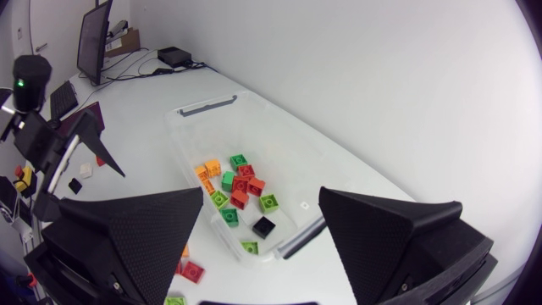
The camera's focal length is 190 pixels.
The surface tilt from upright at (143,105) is 90°.
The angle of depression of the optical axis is 44°.
